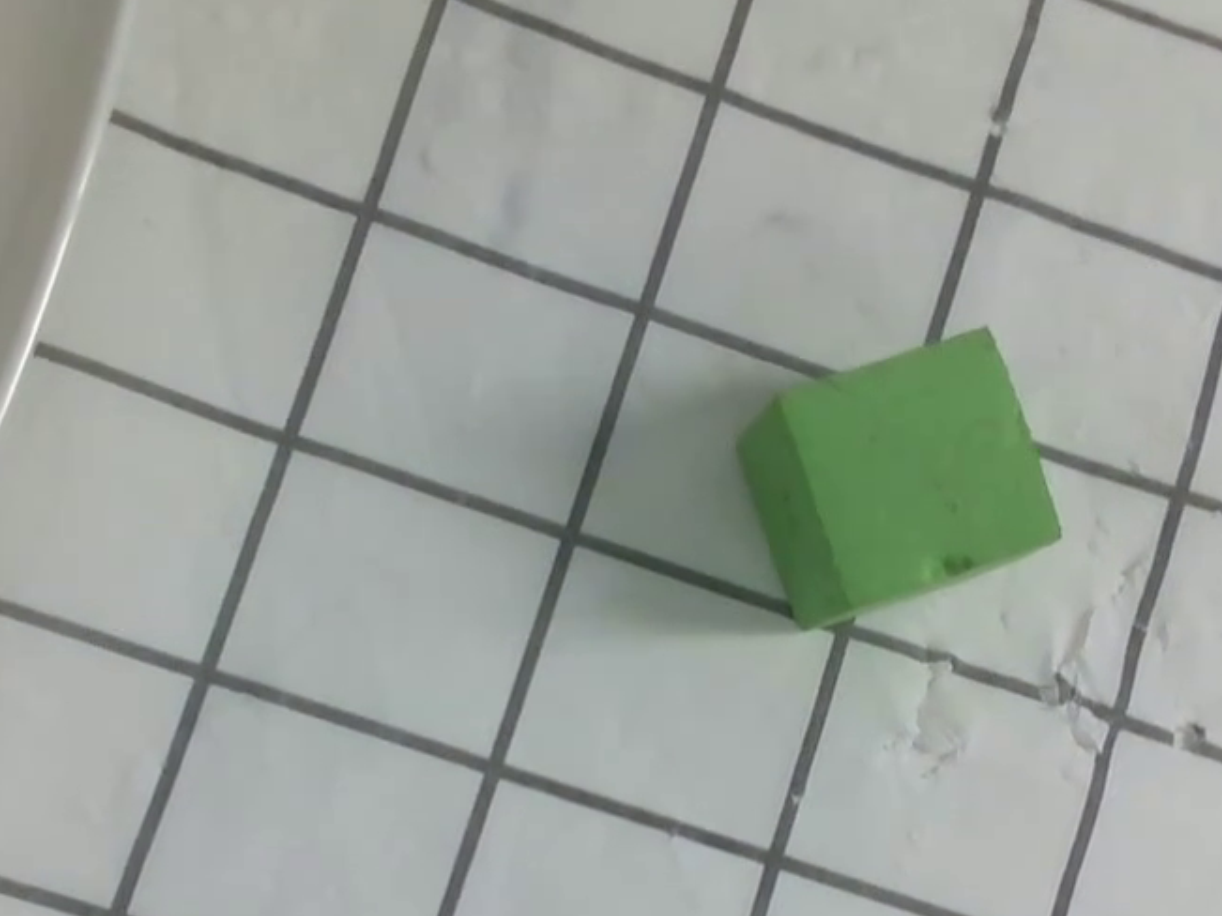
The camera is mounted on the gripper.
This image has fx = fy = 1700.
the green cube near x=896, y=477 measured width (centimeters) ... 5
